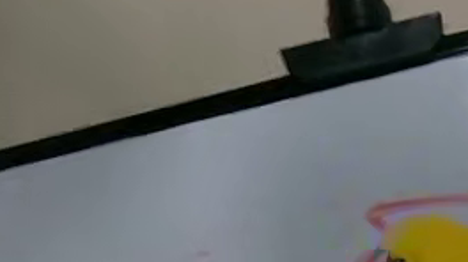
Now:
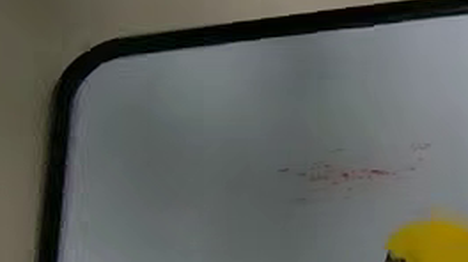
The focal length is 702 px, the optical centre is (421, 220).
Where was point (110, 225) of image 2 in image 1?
out of view
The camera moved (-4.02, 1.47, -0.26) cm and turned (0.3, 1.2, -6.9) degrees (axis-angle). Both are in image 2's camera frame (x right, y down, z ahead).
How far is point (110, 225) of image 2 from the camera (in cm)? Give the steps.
Same point in image 1: out of view, so can't triangulate
Depth ~ 13.1 cm
